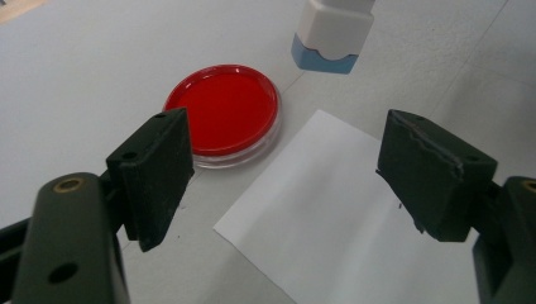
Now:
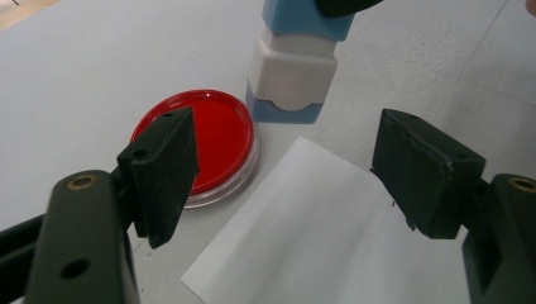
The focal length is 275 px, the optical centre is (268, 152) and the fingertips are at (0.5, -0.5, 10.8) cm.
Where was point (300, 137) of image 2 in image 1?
[318, 110]
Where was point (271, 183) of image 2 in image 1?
[292, 149]
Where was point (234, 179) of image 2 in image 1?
[260, 142]
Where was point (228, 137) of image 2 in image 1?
[253, 106]
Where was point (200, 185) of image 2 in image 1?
[228, 146]
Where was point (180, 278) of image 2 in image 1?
[212, 226]
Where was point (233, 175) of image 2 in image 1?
[259, 139]
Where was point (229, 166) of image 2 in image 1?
[255, 131]
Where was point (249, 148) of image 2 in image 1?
[274, 117]
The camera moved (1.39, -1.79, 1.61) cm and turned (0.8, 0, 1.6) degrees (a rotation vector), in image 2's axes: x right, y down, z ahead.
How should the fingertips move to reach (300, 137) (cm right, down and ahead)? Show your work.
Same point in image 1: (318, 110)
Lens distortion: small
With the camera's turn undone = (318, 110) rotated by (-0.8, 0, -1.6) degrees = (317, 113)
Parallax in y = 113 - 137 = -24 px
Pixels from centre = 113 - 152 = -39 px
Depth = (focal length * move down - pixels from centre * move ahead) / parallax = (275 * (-1.79) - (-39) * 1.61) / (-24) = (-492.25 - (-62.79)) / (-24) = -429.46 / (-24) = 17.9 cm
Right of the camera = (x - centre x) * depth / focal length = (300 - 268) * 17.9 / 275 = 2.1 cm
Down from the camera = (y - centre y) * depth / focal length = (137 - 152) * 17.9 / 275 = -1.0 cm
Offset = (right, down, depth) - fingertips = (2.1, -1.0, 17.9) - (0.5, -0.5, 10.8) = (1.6, -0.5, 7.1) cm
Would the fingertips close on that exact spot? no
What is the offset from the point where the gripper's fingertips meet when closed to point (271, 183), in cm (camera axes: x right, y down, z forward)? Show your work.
Same point in image 1: (292, 149)
Lens distortion: small
With the camera's turn undone = (292, 149) rotated by (-0.8, 0, -1.6) degrees = (292, 152)
Parallax in y = 152 - 183 = -31 px
Pixels from centre = 152 - 152 = 0 px
Depth = (focal length * move down - pixels from centre * move ahead) / parallax = (275 * (-1.79) - 0 * 1.61) / (-31) = (-492.25 - 0) / (-31) = -492.25 / (-31) = 15.9 cm
Right of the camera = (x - centre x) * depth / focal length = (271 - 268) * 15.9 / 275 = 0.2 cm
Down from the camera = (y - centre y) * depth / focal length = (183 - 152) * 15.9 / 275 = 1.8 cm
Offset = (right, down, depth) - fingertips = (0.2, 1.8, 15.9) - (0.5, -0.5, 10.8) = (-0.3, 2.3, 5.1) cm
Would the fingertips close on that exact spot? no
